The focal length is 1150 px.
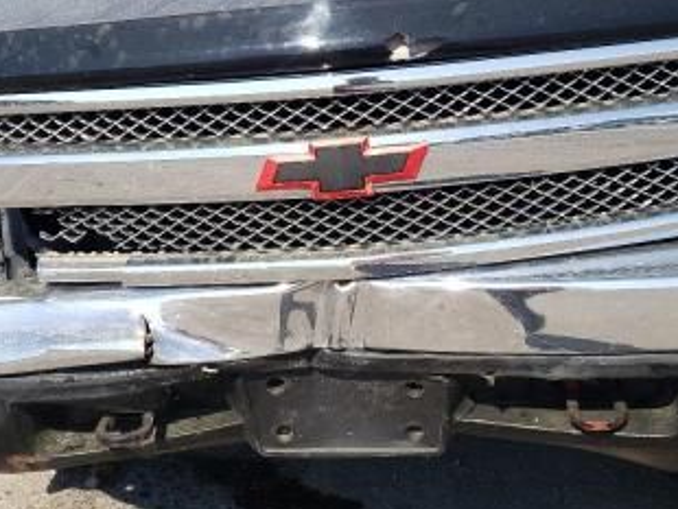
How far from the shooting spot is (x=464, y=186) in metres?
2.10

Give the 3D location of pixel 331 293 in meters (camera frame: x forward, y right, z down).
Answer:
(2.10, -0.01, 0.07)

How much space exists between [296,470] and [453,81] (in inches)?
61.5

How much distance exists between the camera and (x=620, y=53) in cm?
201

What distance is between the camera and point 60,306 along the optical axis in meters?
2.15

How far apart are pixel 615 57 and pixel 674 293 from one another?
429 mm

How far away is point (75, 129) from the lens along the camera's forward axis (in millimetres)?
2172

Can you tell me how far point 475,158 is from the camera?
6.70 feet

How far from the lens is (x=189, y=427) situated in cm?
234

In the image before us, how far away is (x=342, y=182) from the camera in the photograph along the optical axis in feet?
6.79

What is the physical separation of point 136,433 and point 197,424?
0.12 m

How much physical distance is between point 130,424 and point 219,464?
3.21 ft

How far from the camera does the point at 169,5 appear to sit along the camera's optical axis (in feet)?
7.03

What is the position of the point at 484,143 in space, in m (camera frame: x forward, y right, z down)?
(2.03, 0.26, -0.20)

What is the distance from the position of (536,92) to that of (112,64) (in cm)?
77

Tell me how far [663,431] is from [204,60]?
1107 millimetres

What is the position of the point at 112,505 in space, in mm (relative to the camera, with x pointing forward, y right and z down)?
(3097, -596, 661)

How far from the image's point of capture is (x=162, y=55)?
203cm
